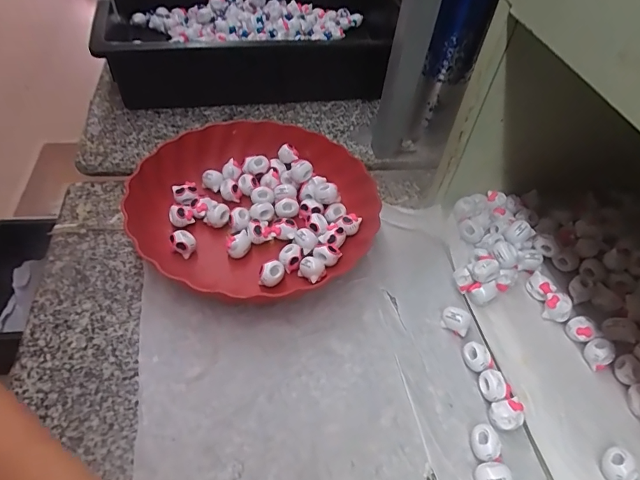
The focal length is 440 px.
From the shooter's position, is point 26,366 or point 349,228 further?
point 349,228

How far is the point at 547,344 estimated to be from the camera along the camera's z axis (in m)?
0.393

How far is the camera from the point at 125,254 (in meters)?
0.433

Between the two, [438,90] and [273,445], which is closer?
[273,445]

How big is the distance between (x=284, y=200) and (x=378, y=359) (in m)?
0.195

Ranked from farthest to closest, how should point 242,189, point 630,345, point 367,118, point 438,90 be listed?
point 367,118 → point 438,90 → point 242,189 → point 630,345

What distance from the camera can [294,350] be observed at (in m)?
0.378

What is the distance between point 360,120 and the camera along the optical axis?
627 mm

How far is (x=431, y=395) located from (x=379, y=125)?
12.95 inches

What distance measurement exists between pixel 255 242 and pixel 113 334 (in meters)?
0.154

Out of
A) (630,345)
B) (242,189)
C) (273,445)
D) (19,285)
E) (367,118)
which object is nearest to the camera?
(273,445)

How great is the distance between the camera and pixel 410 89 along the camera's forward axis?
505mm

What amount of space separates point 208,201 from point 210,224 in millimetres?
25

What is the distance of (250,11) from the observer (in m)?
0.735

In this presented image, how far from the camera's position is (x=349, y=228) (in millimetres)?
455

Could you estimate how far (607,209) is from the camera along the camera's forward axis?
1.608 ft

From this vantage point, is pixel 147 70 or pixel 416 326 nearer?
pixel 416 326

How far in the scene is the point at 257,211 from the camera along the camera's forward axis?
0.464 metres

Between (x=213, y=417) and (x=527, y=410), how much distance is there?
9.68 inches

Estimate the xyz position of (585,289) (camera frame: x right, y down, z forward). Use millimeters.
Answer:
(252, 47, 415)

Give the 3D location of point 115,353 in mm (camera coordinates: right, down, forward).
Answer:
(-170, 95, 363)

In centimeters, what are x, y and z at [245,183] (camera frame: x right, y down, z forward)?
(-8.4, -6.3, 49.2)

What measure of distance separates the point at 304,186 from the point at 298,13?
0.398 m
